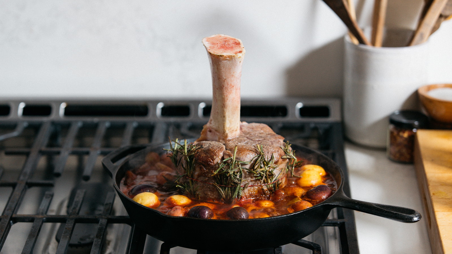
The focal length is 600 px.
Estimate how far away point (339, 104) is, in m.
1.055
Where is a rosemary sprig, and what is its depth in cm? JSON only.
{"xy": [185, 163], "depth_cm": 76.1}
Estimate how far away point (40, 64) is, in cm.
113.4
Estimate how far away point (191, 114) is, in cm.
107.6
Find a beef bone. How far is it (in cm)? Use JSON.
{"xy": [223, 87], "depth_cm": 74.5}
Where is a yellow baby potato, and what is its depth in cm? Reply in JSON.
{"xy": [147, 199], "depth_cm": 74.4}
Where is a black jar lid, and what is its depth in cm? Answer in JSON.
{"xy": [408, 119], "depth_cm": 95.0}
